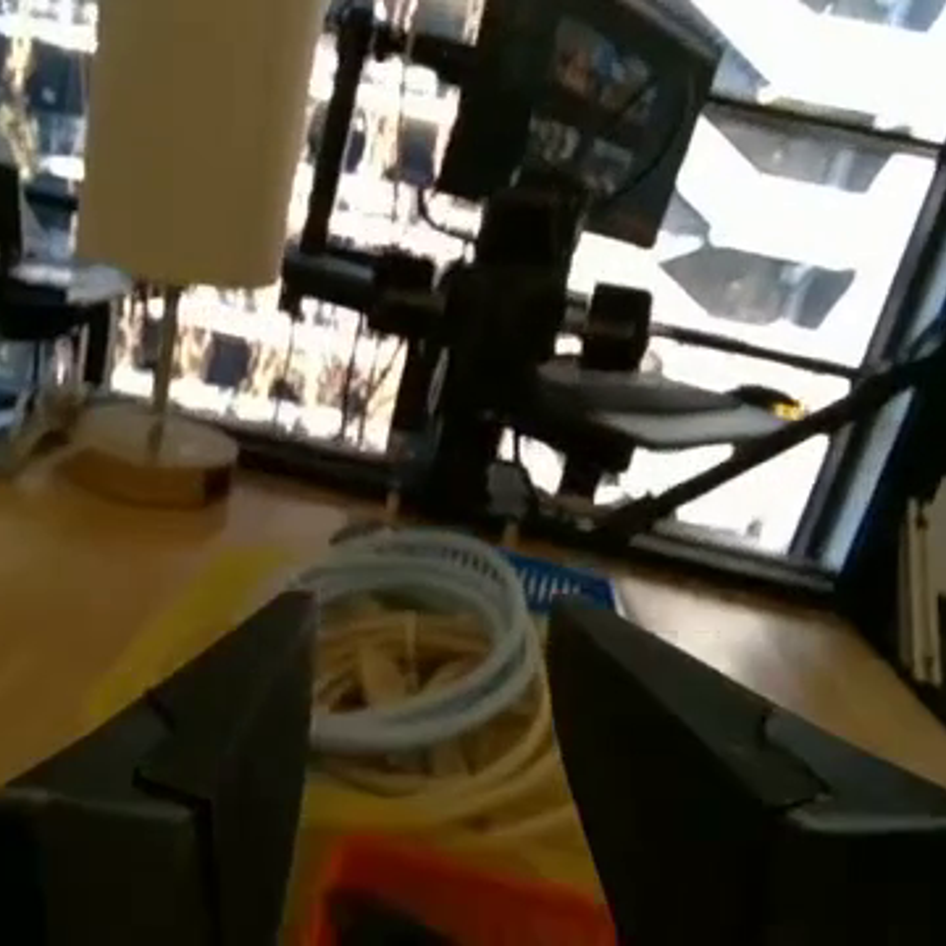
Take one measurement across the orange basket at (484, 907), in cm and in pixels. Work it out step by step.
True span ≈ 8.0 cm
Edges: (319, 890), (574, 890)
Apparent span = 574 - 319 = 255 px
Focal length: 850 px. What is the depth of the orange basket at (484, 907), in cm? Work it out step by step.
Distance from the camera = focal length × true span / apparent span = 850 × 8.0 / 255 = 26.7 cm
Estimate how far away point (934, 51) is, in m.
2.94
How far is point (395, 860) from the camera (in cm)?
27.0
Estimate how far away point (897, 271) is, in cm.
314.8
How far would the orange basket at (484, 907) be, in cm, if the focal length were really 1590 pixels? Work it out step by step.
Distance from the camera = focal length × true span / apparent span = 1590 × 8.0 / 255 = 49.9 cm
